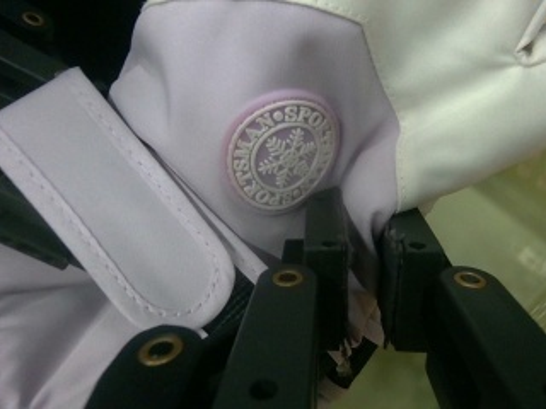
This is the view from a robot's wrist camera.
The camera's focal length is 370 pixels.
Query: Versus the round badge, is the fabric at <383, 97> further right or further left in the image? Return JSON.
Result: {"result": "right"}
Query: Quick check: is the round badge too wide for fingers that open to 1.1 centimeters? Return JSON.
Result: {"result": true}
